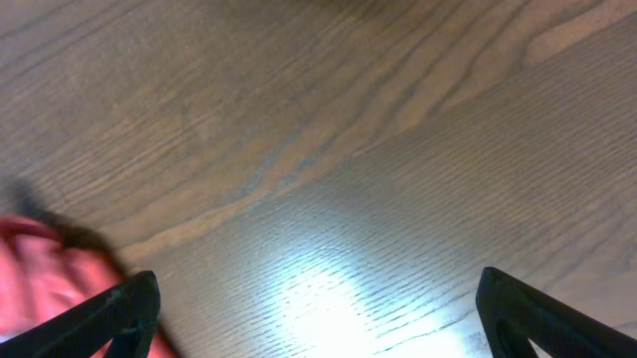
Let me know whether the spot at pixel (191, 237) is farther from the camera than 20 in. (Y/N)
N
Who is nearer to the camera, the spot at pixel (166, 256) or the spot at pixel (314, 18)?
The spot at pixel (314, 18)
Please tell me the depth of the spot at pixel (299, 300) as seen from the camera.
Approximately 11.1 in
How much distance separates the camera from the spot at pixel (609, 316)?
Approximately 10.2 in
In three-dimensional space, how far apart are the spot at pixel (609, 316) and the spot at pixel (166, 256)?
Approximately 14.7 in
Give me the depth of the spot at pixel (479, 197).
Approximately 10.1 in
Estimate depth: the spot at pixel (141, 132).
Approximately 10.8 in
